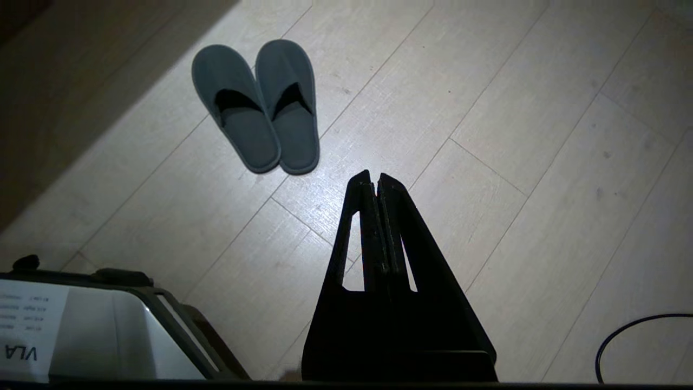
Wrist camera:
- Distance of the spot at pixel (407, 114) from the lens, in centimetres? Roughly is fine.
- around 71 centimetres
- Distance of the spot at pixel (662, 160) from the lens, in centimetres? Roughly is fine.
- around 73 centimetres
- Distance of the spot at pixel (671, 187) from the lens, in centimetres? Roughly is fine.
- around 71 centimetres
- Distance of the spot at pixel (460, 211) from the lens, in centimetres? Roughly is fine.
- around 68 centimetres
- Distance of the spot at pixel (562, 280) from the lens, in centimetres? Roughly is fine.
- around 66 centimetres
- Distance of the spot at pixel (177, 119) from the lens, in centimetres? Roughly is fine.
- around 67 centimetres
